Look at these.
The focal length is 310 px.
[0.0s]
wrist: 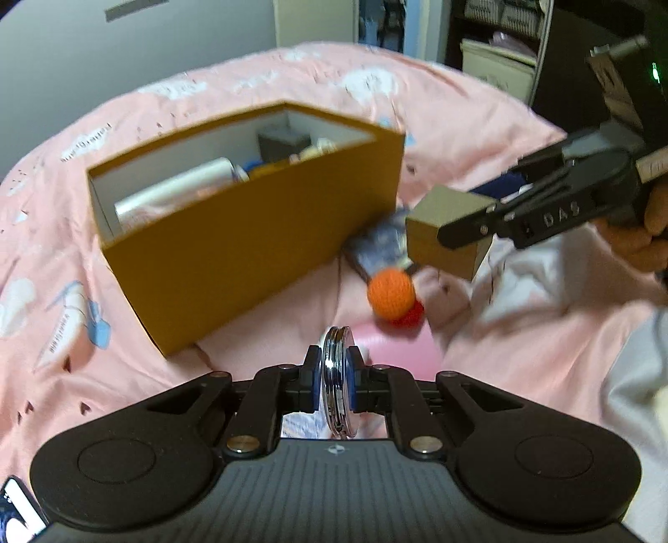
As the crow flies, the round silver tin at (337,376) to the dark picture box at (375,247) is 201 millimetres.
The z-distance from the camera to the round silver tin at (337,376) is 129 millimetres.
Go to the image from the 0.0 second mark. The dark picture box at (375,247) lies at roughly 311 millimetres from the camera.
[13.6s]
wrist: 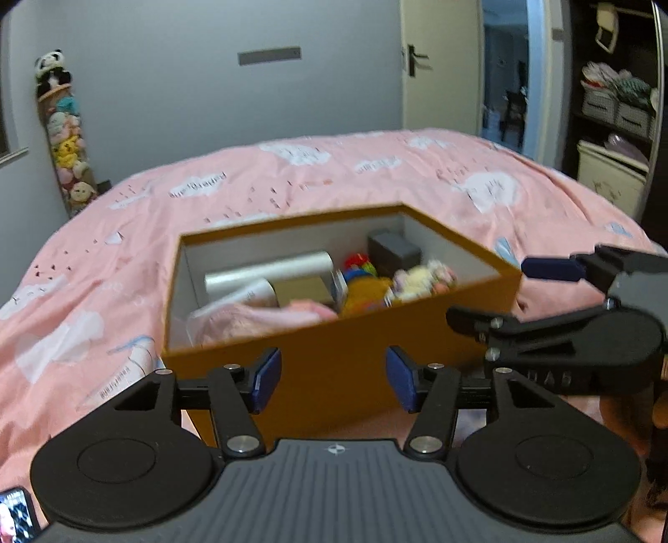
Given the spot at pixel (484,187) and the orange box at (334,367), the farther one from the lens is the spot at pixel (484,187).
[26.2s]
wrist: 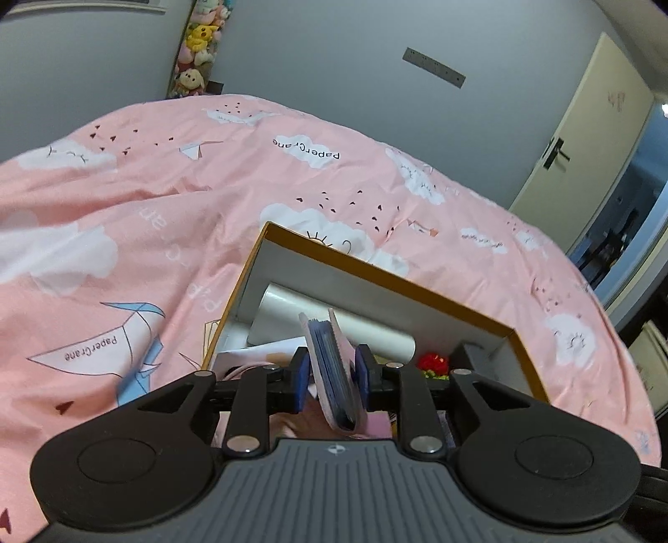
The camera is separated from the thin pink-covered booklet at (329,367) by 129 millimetres.
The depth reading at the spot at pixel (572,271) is 943 millimetres.
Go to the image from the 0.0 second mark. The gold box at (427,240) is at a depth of 231 millimetres.
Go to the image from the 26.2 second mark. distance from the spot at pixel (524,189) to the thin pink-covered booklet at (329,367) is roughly 2336 millimetres
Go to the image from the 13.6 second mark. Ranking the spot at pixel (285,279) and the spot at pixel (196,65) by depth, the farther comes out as the spot at pixel (196,65).
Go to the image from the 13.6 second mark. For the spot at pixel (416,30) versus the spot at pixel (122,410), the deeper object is the spot at pixel (416,30).
